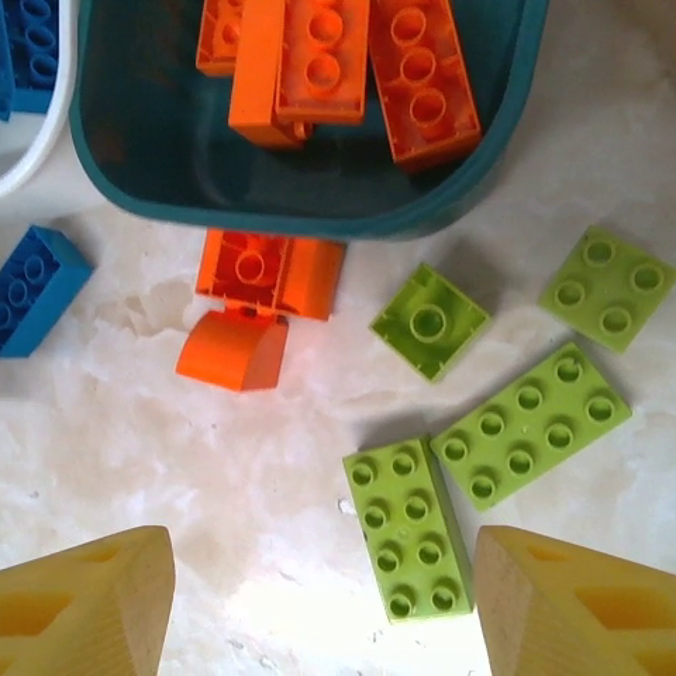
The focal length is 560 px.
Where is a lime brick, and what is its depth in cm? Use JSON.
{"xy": [411, 531], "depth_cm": 20.0}
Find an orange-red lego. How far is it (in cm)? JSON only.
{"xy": [414, 45], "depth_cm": 20.0}
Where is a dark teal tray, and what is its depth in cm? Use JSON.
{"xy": [158, 148], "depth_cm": 23.8}
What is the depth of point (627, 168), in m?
0.194
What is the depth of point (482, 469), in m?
0.200
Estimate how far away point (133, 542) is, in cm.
8.2
